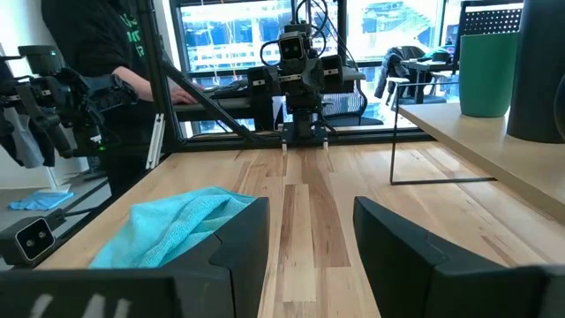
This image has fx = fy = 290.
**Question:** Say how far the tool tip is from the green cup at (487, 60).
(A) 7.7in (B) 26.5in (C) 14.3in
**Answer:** C

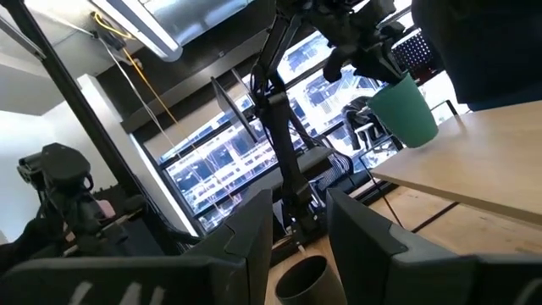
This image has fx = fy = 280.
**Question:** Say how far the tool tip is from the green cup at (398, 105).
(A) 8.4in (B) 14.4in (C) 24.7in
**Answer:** B

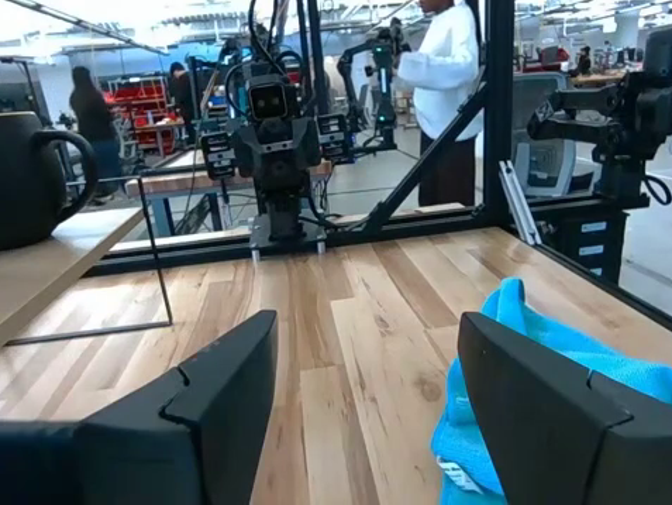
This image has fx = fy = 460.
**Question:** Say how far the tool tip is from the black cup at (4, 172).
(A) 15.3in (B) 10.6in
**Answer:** A

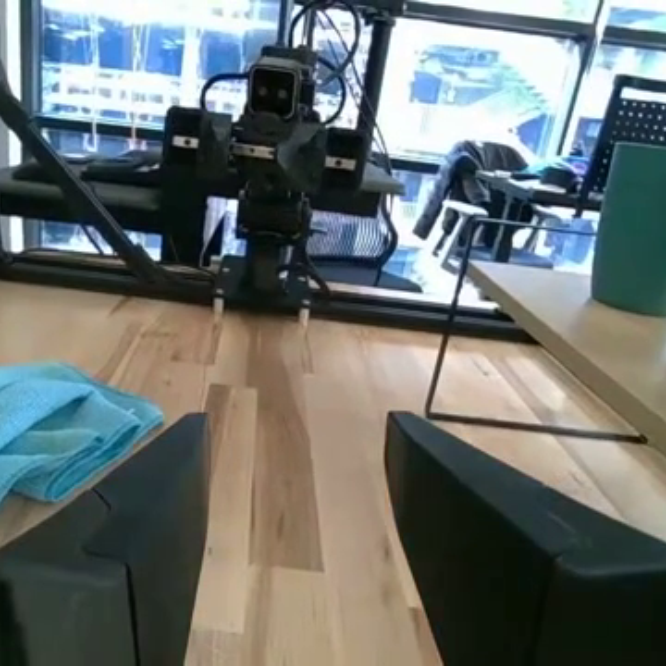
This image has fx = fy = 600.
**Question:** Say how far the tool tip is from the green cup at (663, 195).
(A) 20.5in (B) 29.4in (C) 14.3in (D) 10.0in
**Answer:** C

